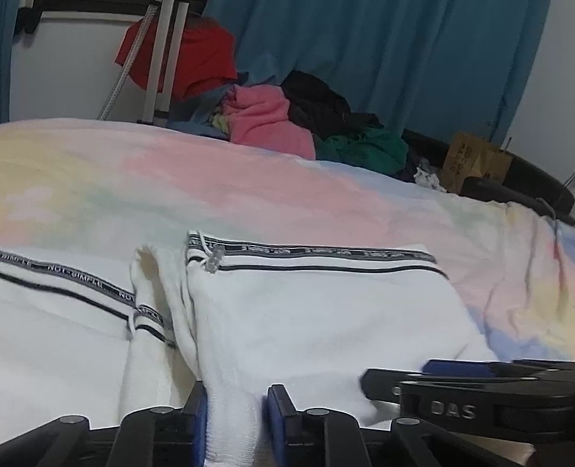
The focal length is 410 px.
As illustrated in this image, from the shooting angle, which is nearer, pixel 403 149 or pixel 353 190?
pixel 353 190

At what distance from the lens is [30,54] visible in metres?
1.39

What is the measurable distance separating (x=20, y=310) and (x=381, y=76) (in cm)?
181.3

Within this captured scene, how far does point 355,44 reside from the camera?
5.494 feet

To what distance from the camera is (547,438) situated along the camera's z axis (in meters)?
0.15

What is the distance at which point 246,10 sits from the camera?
1498mm

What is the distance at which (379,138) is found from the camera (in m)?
1.44

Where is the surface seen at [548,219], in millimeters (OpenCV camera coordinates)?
(780, -70, 1051)

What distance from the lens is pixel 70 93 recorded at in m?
1.51

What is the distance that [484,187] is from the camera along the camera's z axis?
50.99 inches

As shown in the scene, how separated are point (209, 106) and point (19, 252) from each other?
4.322ft

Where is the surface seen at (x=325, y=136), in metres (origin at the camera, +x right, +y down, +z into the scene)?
(0.142, -0.352, 1.455)

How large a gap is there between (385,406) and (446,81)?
193.7cm

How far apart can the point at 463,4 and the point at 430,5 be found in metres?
0.19

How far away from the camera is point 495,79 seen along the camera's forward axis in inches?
72.24

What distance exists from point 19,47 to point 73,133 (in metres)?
1.32

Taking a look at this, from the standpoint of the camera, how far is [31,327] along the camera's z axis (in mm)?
198

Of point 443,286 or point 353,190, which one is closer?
point 443,286

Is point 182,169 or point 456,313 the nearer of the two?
point 456,313

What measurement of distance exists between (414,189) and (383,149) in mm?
610

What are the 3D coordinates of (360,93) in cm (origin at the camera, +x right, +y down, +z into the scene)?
(33.9, -64.1, 177.6)

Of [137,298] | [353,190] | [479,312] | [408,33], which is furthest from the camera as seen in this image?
[408,33]

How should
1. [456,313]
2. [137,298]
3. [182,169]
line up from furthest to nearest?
[182,169]
[456,313]
[137,298]
